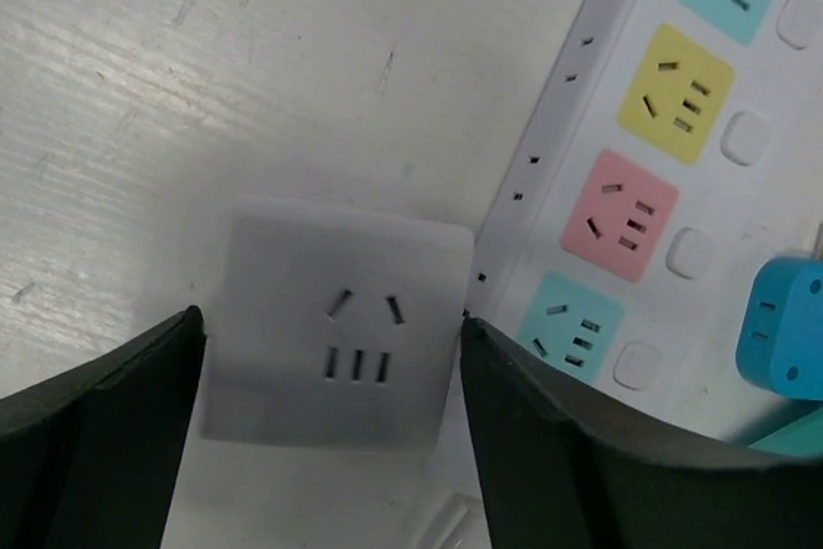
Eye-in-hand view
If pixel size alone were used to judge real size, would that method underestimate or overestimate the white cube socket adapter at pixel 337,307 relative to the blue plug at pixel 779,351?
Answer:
overestimate
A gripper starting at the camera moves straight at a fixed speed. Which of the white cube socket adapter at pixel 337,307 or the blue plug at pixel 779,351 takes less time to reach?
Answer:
the white cube socket adapter
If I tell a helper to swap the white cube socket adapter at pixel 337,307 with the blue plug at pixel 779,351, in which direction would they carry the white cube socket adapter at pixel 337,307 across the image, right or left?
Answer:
right
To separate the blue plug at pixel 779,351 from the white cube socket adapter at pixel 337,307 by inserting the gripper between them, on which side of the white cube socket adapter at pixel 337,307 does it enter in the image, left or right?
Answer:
right
